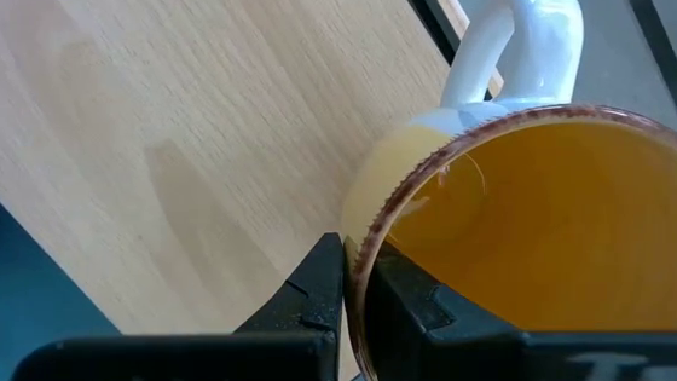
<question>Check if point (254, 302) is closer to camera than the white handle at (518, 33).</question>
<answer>no</answer>
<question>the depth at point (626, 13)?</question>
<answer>39.6 inches</answer>
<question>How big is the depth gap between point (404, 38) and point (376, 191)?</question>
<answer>4.2 inches</answer>
